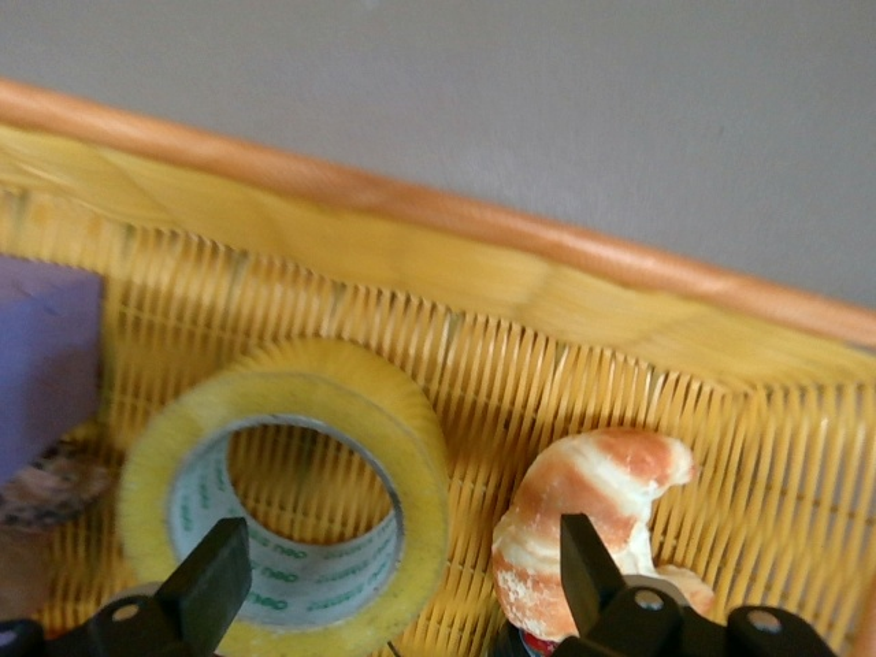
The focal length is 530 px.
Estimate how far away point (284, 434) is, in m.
0.220
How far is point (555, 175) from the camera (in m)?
0.202
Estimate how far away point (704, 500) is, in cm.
21.7
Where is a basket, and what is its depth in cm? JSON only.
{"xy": [539, 331], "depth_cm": 20.5}
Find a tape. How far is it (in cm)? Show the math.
Location: (338, 598)
Opposite edges: (119, 501), (446, 495)
Size in the image = √((446 - 119)² + (501 - 495)²) = 327 px
Physical size ≈ 10.8 cm
Depth = focal length · physical size / size in the image = 530 · 10.8 / 327 = 17.5 cm
